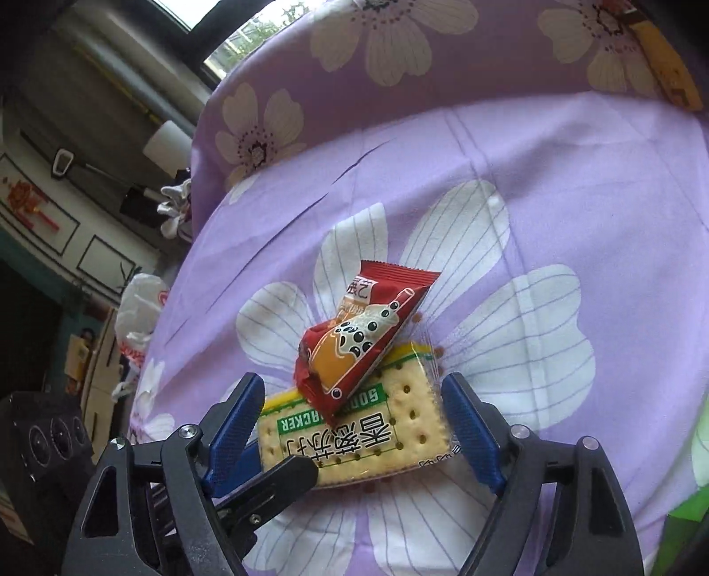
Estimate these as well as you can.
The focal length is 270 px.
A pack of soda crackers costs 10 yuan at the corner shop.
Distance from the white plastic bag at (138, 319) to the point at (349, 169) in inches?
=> Looks like 24.3 inches.
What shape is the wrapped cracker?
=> A flat rectangle
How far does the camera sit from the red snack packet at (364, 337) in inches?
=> Close to 4.4 inches.
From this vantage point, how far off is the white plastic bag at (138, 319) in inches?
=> Roughly 20.4 inches from the viewpoint.
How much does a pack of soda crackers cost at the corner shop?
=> A pack of soda crackers costs 10 yuan there.
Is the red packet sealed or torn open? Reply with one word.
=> Sealed
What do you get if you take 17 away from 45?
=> Taking 17 away from 45 leaves 28.
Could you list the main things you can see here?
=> I can see a red snack packet, a wrapped soda cracker, a purple floral cloth, a white plastic bag and a gripper with blue pads.
